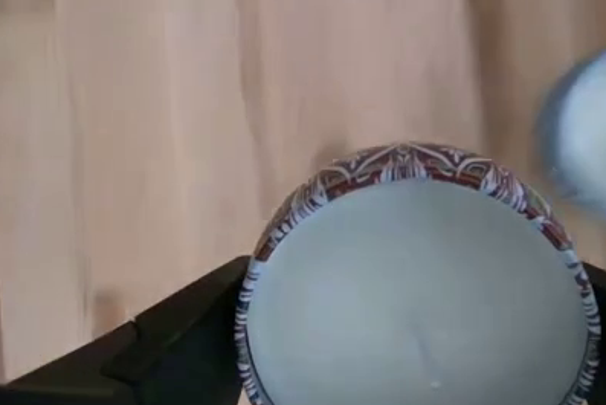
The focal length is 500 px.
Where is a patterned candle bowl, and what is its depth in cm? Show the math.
Pixel: (420, 326)
Opposite edges: (238, 304), (594, 304)
Size in pixels = 594 - 238 = 356 px
Real size ≈ 5.9 cm
Distance = focal length * real size / size in pixels = 500 * 5.9 / 356 = 8.3 cm
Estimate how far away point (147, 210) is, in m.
0.215
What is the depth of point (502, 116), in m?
0.205
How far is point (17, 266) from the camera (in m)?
0.220
